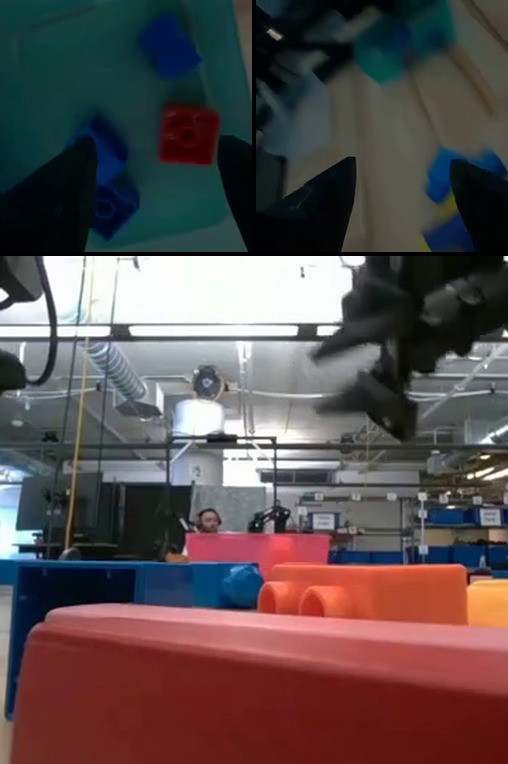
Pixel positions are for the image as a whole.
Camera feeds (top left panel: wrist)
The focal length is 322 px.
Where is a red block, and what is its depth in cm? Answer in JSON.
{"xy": [188, 134], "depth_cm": 19.2}
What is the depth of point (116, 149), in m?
0.20
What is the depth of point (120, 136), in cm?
21.5
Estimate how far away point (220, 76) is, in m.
0.21
